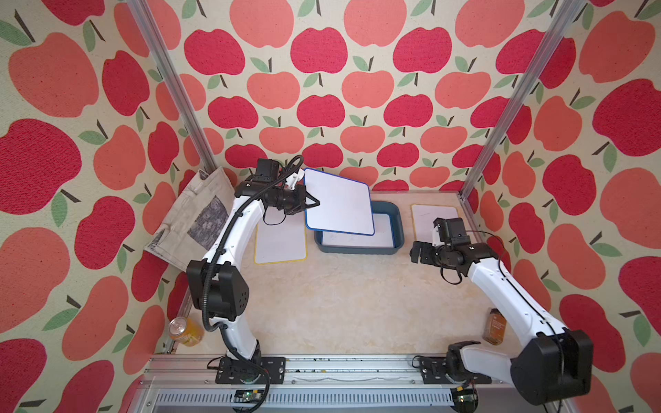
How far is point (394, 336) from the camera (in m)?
0.820
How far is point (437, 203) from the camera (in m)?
1.193
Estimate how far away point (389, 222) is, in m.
1.102
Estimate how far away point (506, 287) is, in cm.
49.3
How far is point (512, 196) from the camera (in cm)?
95.1
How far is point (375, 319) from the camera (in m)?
0.855
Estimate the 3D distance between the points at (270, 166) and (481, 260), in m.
0.555
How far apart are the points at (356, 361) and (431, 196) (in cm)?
81.8
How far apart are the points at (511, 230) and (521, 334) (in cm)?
61.8
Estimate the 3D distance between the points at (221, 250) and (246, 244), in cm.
6.6
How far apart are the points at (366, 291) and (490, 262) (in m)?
0.463
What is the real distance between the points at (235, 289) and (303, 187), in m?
0.404
